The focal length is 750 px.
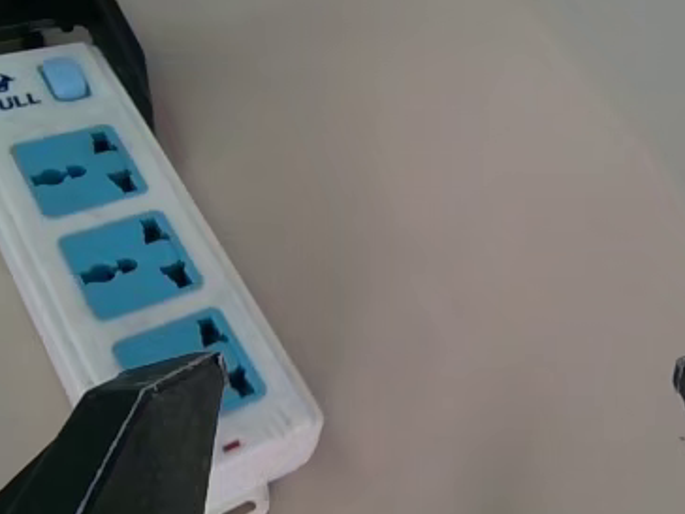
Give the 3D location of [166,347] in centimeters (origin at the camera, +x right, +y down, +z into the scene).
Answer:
(-4.8, 2.5, 20.8)

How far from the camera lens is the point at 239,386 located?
21.0 centimetres

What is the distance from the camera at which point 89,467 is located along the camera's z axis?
66 mm

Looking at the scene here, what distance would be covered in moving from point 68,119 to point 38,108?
1.1cm

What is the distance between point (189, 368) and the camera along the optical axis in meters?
0.09

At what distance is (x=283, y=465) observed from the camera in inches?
8.14

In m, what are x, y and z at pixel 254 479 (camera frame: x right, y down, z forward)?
(-0.024, 0.061, 0.204)

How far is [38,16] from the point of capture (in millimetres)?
282

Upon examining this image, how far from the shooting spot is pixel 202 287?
0.725 ft

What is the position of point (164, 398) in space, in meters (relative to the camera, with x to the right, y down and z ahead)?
(-0.019, 0.015, 0.080)

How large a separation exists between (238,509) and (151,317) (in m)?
0.06

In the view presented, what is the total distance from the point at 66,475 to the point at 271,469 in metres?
0.14

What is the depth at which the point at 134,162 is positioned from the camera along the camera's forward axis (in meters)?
0.25

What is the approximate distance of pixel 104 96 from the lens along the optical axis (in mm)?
263

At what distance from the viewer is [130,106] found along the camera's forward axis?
0.860 ft
